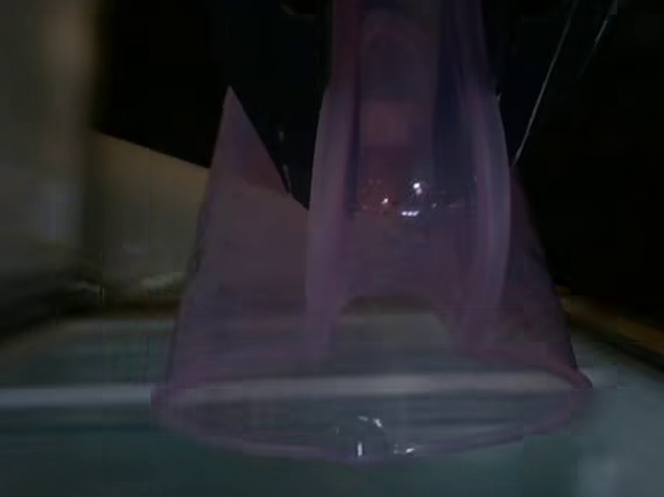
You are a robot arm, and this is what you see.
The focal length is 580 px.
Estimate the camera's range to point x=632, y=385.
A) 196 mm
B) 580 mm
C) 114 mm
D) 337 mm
D)
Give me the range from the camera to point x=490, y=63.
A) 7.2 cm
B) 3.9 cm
A)
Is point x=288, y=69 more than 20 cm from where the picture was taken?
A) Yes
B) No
B)
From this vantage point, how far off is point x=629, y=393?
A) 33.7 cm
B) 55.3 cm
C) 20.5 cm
A)
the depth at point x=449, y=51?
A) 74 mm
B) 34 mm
A)
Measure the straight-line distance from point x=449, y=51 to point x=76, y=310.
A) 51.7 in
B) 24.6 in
B)
